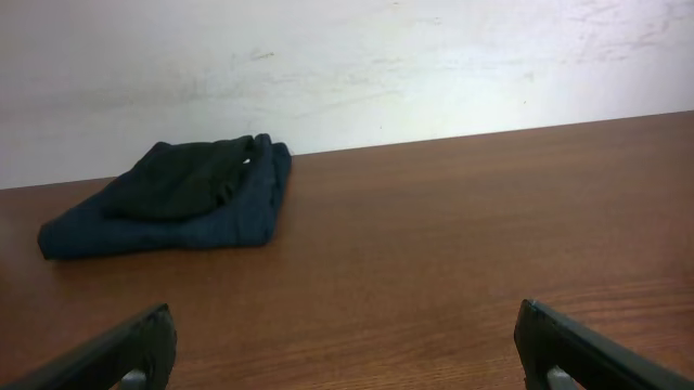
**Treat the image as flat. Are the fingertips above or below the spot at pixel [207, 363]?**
above

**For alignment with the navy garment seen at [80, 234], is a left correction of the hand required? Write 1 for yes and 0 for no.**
1

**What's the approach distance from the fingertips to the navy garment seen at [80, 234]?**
26.1 centimeters

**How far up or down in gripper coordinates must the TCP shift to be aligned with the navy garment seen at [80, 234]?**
14.0 centimeters down

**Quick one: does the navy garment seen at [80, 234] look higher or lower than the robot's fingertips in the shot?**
higher

